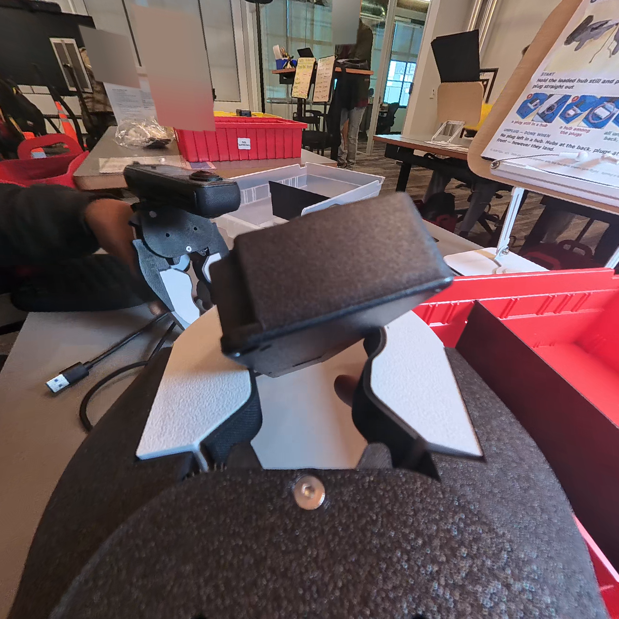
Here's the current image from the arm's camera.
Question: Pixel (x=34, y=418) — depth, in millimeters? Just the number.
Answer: 227

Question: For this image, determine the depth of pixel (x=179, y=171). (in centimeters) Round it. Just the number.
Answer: 23

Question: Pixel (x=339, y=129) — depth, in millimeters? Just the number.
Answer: 3249

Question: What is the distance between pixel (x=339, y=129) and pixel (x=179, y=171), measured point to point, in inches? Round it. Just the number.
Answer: 147

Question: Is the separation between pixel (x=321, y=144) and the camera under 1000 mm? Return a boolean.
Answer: False

